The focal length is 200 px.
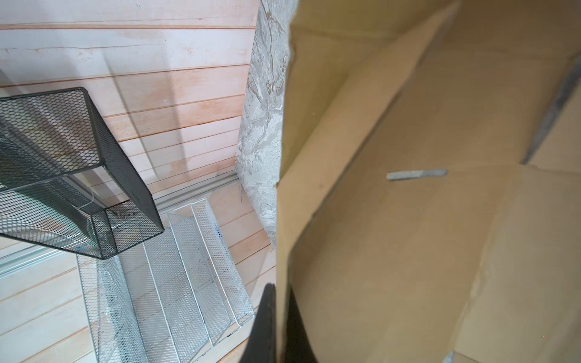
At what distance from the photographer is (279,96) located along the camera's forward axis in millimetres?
343

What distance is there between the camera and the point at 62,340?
490 mm

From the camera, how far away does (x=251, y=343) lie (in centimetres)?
6.2

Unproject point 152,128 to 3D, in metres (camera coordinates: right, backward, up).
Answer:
(-0.254, -0.419, 0.095)

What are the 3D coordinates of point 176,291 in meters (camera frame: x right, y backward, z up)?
(-0.277, -0.567, -0.299)

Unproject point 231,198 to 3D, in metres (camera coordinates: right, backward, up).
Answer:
(-0.162, -0.744, -0.073)

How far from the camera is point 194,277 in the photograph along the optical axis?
592 millimetres

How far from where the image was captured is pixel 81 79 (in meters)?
0.289

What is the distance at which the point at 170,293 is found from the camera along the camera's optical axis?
56.2 cm

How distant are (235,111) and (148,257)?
1.502 feet

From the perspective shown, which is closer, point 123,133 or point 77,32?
point 77,32

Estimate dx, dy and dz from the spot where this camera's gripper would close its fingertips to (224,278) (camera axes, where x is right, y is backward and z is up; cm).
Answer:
(-13.4, -44.0, -20.0)

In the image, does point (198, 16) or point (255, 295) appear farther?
point (255, 295)

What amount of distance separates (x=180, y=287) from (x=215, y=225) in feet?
0.629

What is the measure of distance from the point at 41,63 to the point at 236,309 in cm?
54.7

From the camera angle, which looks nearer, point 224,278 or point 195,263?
point 224,278

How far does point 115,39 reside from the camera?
269 mm

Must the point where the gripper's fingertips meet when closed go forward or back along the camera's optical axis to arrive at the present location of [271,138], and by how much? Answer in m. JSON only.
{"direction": "forward", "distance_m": 0.321}

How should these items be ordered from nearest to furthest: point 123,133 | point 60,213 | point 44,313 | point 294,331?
point 294,331 < point 60,213 < point 123,133 < point 44,313

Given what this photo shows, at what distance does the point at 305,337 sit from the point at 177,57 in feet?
1.266

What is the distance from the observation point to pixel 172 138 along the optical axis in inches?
18.53

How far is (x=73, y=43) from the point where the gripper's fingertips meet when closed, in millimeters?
362

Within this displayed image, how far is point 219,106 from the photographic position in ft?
1.499

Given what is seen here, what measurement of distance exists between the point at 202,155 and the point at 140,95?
0.246 m

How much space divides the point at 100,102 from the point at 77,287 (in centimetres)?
50.3

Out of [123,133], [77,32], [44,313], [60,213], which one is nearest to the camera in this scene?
[77,32]

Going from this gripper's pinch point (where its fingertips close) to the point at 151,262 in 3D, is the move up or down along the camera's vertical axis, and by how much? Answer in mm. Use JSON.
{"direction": "down", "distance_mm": 176}
